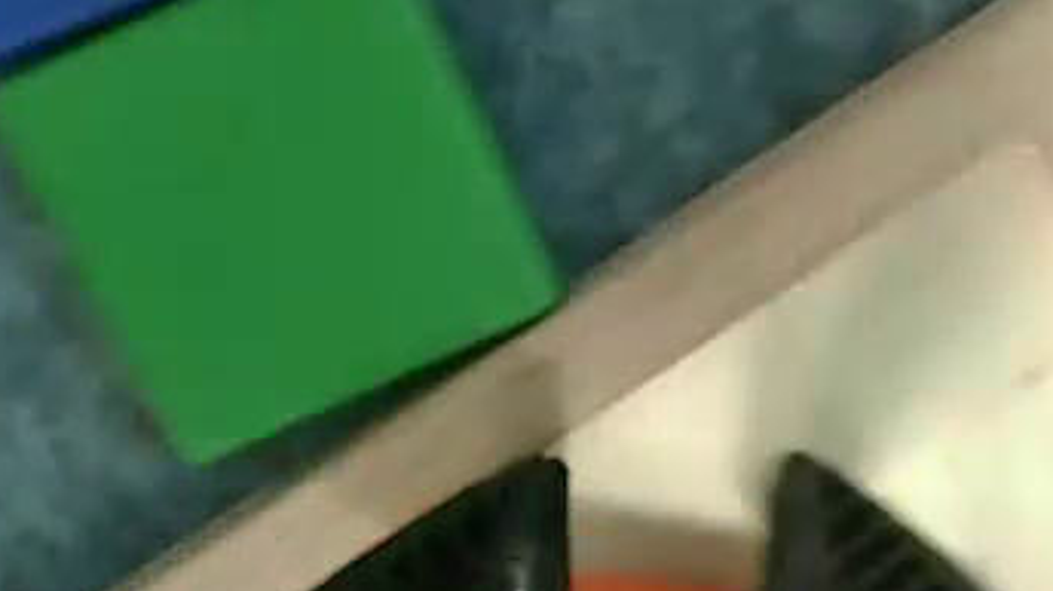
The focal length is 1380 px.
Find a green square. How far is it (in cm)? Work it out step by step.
Pixel: (267, 173)
Opposite edges: (183, 1), (363, 389)
Span in the image = √((363 - 183)² + (389 - 1)²) = 428 px
Actual span ≈ 3.5 cm
Distance from the camera = focal length · actual span / span in the image = 1380 · 3.5 / 428 = 11.3 cm
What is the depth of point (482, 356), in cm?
11.8
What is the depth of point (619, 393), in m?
0.118
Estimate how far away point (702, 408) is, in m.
0.124
